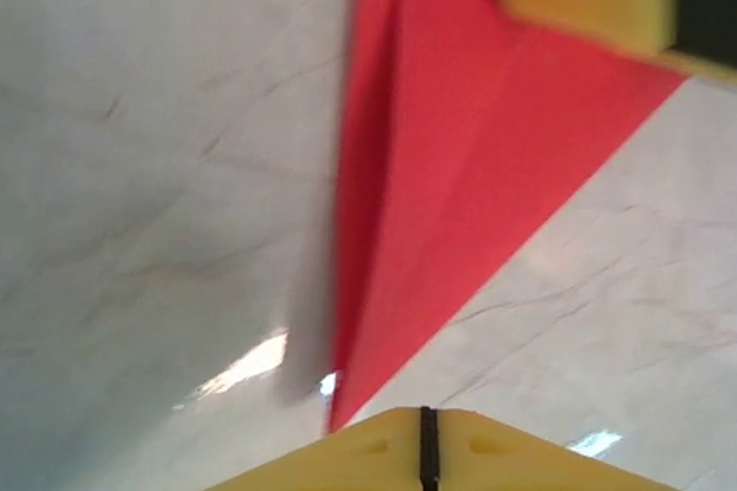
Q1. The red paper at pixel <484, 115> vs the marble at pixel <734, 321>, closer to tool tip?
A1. The red paper is nearer.

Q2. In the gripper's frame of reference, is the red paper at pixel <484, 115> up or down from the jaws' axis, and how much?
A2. Move 1.1 inches up.

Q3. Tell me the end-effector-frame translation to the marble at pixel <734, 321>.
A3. Move 3.8 inches right, 2.1 inches down and 3.9 inches forward.

